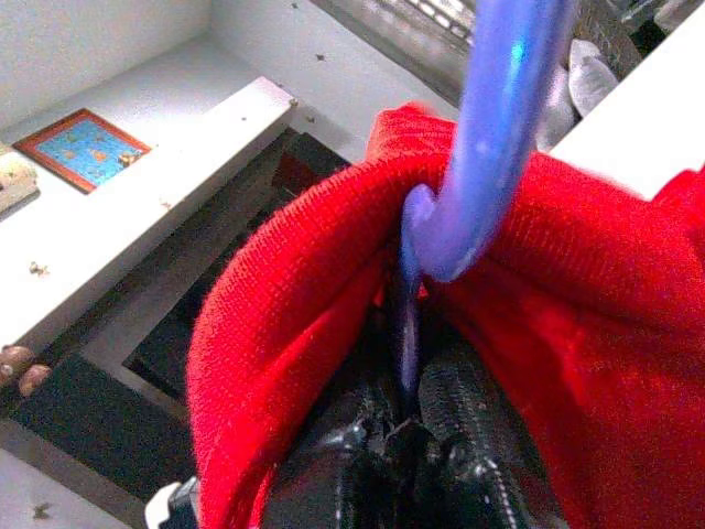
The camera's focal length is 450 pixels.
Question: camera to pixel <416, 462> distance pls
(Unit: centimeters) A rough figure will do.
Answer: 6 centimeters.

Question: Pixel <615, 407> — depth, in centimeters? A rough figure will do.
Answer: 9 centimeters from the camera.

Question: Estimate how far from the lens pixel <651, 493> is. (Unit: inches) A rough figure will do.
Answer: Pixel <651, 493> sits about 4 inches away.

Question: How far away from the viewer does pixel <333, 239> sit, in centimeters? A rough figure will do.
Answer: I'd say 7 centimeters.

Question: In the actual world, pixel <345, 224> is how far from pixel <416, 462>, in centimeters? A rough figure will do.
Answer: About 4 centimeters apart.

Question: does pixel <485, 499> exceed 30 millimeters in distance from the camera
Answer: Yes

